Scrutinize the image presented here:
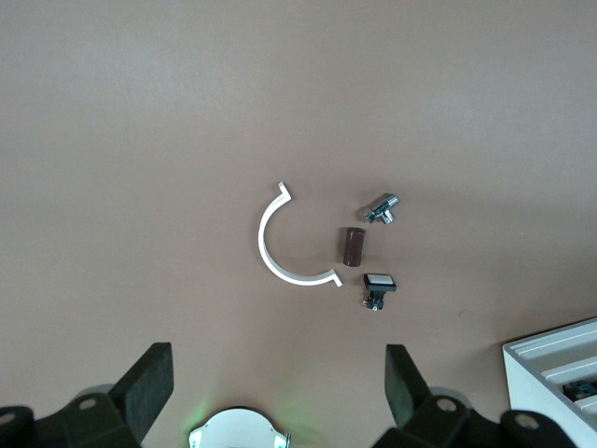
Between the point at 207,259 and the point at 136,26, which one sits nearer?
the point at 136,26

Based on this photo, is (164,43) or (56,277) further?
(56,277)

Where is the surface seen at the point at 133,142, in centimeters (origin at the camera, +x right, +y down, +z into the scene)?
(-25.6, -13.1, 54.9)

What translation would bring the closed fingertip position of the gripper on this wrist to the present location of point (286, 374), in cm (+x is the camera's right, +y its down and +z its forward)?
(-1.7, 21.5, 51.6)

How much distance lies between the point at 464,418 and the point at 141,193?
56.9 centimetres

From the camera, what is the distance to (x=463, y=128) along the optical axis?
57.4 centimetres

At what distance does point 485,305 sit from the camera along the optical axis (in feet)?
2.188

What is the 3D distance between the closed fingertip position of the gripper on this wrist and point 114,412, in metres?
0.077

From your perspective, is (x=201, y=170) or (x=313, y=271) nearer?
(x=201, y=170)

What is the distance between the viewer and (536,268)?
0.652 meters

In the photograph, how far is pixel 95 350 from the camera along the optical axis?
2.105 ft

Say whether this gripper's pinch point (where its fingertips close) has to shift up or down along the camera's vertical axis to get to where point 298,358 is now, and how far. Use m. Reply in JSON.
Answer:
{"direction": "down", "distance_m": 0.181}

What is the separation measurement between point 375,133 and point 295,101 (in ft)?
0.443

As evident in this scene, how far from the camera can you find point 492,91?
56.1 cm

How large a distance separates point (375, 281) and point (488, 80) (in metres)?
0.363

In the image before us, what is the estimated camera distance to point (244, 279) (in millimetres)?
622

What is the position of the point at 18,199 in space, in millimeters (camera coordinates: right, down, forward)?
(-444, -45, 562)

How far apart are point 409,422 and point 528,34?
0.644 metres

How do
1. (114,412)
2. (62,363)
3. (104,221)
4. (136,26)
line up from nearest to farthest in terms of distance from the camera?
(114,412), (136,26), (104,221), (62,363)

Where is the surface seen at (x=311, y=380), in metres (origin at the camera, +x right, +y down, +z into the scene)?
(0.018, 0.290, 0.687)

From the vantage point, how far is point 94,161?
1.813ft

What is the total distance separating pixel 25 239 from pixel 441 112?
69.6 centimetres

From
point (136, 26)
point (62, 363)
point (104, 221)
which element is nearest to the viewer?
point (136, 26)

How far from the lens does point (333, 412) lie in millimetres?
711

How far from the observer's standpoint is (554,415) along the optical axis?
0.570 meters

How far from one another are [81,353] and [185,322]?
19.7 cm

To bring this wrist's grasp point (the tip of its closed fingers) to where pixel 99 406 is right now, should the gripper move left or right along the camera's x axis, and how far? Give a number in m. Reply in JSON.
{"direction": "left", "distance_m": 0.048}
